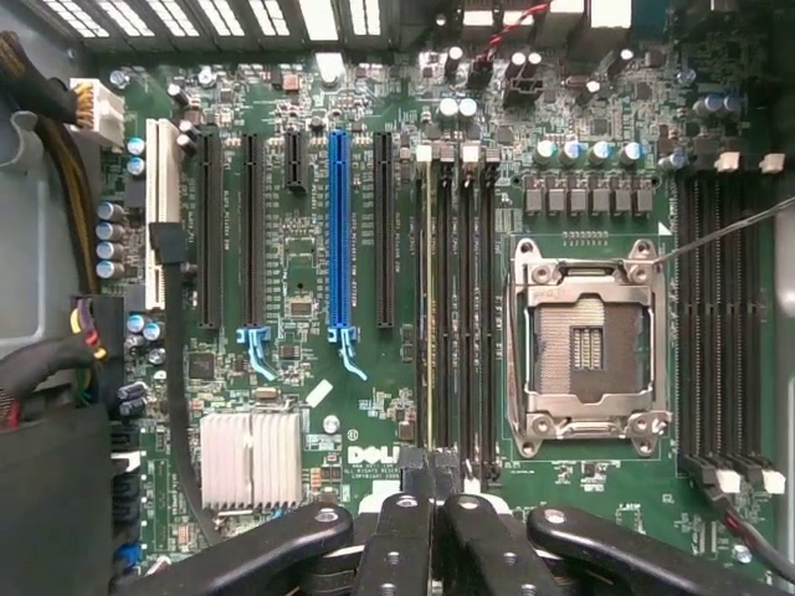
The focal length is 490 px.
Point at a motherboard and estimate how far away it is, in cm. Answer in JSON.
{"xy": [429, 232], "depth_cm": 20.0}
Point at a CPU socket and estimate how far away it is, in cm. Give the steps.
Location: (586, 342)
Edges: (585, 259), (589, 438)
Size in the image = sqrt((589 - 585)**2 + (438 - 259)**2) = 179 px
Physical size ~ 8.4 cm
Depth = focal length * physical size / size in the image = 490 * 8.4 / 179 = 23.0 cm
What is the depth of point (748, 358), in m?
0.23
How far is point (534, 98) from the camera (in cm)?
22.8
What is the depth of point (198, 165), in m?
0.22
